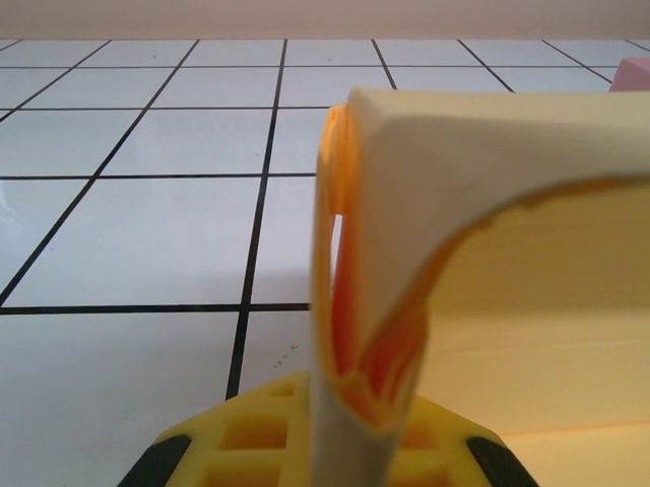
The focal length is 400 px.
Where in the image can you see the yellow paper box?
(508, 304)

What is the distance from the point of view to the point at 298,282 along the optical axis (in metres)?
0.170

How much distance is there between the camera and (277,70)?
37.6 centimetres

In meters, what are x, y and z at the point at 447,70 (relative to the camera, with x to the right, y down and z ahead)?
(0.118, -0.167, 0.379)

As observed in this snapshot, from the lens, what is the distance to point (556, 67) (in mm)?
391

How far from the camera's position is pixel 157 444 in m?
0.062

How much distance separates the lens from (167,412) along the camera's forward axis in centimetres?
12.7

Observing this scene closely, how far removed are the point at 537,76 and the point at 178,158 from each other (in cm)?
33.1

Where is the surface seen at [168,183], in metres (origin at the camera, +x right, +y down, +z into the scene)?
(-0.088, -0.036, 0.228)

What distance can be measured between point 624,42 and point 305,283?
524 millimetres

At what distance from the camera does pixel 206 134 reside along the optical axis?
274mm

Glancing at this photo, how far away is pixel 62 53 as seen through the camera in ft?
1.363

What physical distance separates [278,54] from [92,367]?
1.207 ft

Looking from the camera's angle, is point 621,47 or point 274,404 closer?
point 274,404

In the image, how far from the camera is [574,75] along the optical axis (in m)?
0.374

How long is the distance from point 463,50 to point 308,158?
289mm

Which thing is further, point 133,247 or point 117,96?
point 117,96

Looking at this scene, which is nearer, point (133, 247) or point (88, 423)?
point (88, 423)
